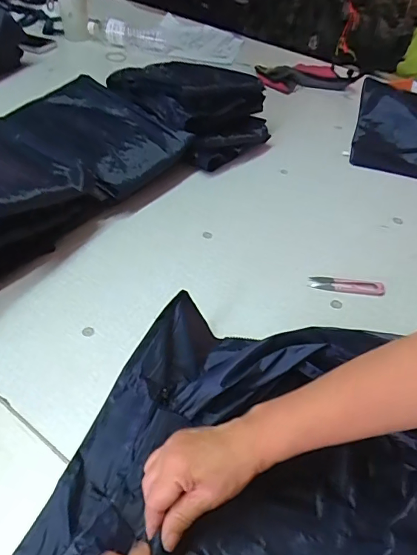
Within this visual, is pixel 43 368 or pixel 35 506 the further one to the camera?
pixel 43 368

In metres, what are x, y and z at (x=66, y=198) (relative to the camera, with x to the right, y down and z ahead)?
(-0.192, -0.108, 0.587)

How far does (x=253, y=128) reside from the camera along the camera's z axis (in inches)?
33.01

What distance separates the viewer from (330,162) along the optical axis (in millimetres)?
852

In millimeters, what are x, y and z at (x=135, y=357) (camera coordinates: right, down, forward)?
(-76, 84, 452)

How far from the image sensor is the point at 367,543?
1.253 feet

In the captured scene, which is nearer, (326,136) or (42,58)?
(326,136)

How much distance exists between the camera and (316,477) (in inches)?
16.79

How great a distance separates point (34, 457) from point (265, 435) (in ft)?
0.75

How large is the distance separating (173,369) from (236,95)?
577 millimetres

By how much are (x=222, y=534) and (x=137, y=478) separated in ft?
0.29

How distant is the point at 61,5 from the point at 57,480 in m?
1.20

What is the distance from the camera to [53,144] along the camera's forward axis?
2.183 feet

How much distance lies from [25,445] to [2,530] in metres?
0.07

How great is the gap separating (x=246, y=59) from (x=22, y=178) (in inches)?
33.50

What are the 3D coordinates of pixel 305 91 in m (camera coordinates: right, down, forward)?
(0.236, -0.454, 1.052)

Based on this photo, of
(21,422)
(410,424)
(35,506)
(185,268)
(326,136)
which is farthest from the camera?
(326,136)

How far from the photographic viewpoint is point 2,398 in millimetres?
456

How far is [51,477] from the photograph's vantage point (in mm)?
404

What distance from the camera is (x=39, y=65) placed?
1.11 m

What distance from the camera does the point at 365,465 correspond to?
0.44m

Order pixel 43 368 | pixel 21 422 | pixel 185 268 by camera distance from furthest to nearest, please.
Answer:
1. pixel 185 268
2. pixel 43 368
3. pixel 21 422

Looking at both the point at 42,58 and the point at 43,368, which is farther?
the point at 42,58
